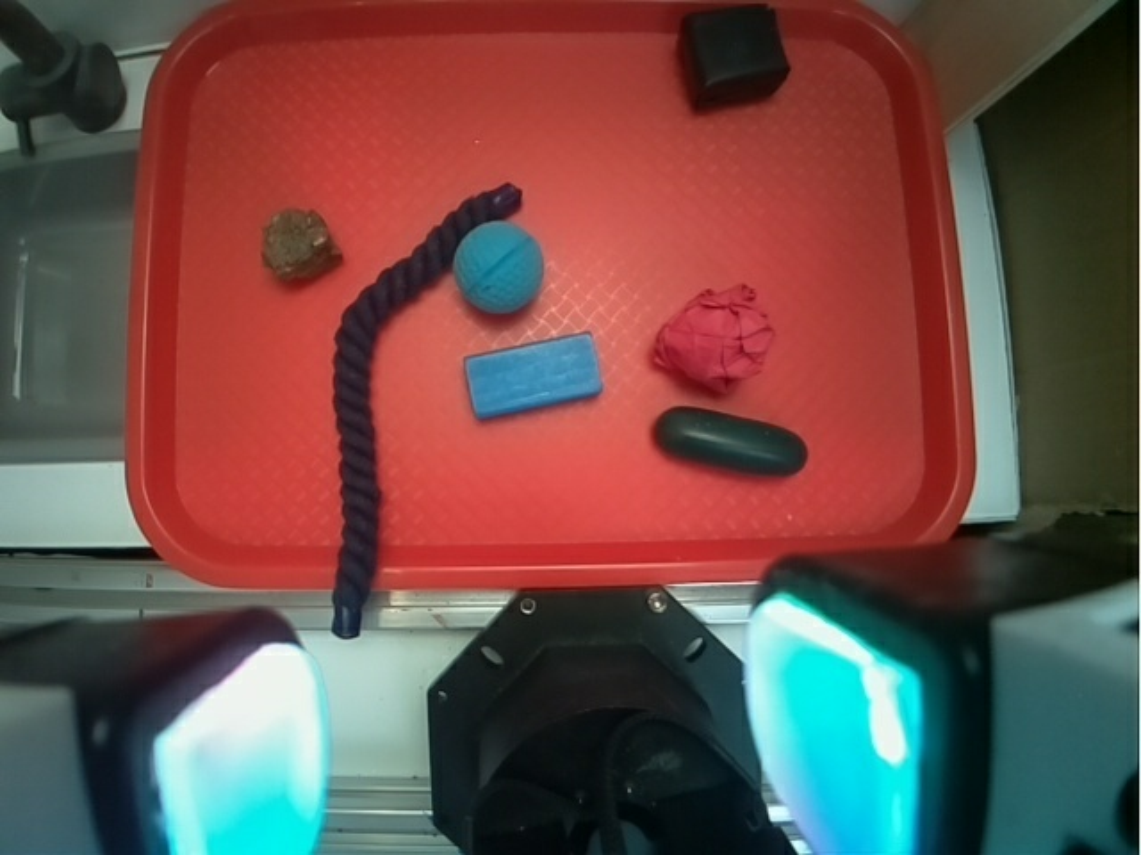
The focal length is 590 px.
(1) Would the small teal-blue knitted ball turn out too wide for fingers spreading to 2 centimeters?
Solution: yes
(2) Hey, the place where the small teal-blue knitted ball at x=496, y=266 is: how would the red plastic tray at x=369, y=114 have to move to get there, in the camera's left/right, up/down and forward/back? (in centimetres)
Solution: right: 6.8 centimeters, down: 9.0 centimeters and back: 3.8 centimeters
